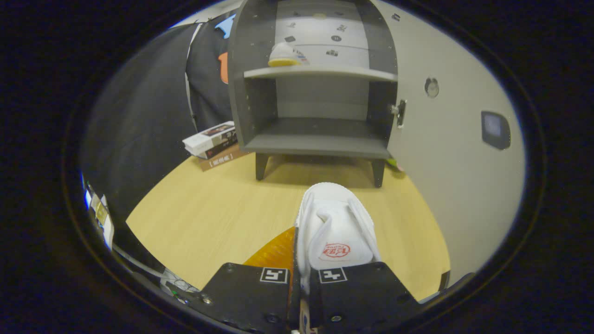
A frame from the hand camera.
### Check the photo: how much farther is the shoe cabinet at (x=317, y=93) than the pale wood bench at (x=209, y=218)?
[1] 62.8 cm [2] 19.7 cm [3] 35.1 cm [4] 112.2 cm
2

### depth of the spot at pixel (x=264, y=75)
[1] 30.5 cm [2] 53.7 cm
1

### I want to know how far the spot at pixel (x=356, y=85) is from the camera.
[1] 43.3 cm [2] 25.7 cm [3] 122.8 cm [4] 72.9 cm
1

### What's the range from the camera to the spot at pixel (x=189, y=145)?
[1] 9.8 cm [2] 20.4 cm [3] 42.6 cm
3

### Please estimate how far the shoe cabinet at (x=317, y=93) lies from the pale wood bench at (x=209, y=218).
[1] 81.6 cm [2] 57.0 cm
2

